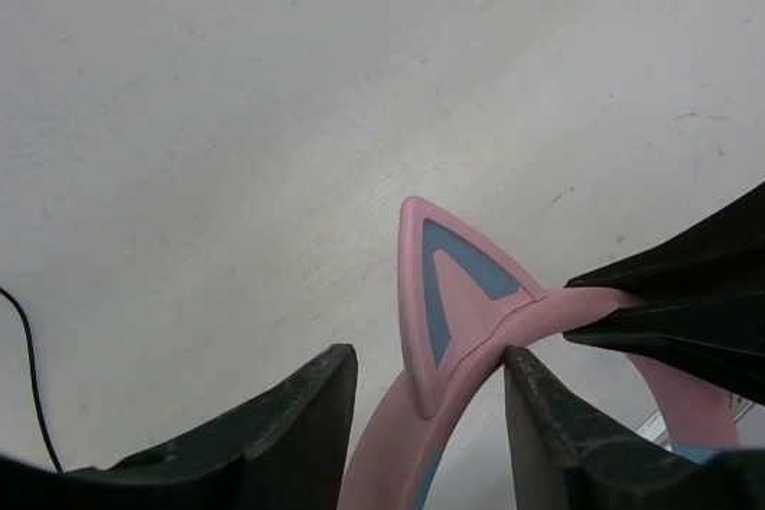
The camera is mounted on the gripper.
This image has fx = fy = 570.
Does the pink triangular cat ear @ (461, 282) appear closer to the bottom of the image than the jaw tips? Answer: no
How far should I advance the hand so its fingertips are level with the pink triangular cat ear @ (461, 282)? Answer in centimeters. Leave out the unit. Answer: 1.4
